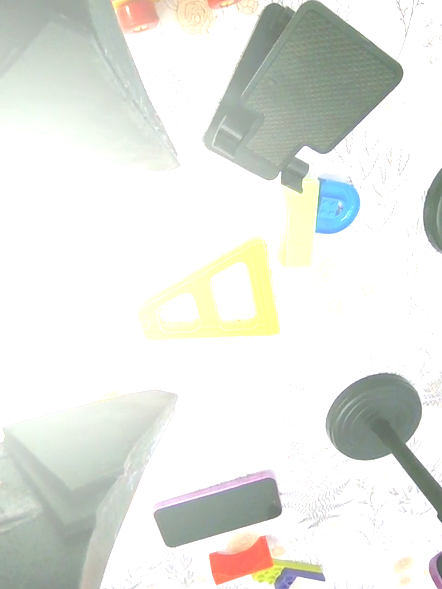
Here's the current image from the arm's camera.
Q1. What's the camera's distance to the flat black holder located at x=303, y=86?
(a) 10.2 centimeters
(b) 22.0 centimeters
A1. b

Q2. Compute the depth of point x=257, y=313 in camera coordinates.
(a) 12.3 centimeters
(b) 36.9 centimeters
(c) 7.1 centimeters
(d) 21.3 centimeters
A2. b

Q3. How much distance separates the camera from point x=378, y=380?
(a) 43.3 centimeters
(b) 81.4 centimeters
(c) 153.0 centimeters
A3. a

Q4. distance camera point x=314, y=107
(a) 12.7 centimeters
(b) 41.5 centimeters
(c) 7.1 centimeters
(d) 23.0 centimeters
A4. d

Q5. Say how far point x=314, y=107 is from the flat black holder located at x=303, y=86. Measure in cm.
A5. 1.5 centimeters

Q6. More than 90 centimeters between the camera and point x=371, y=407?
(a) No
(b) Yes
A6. a

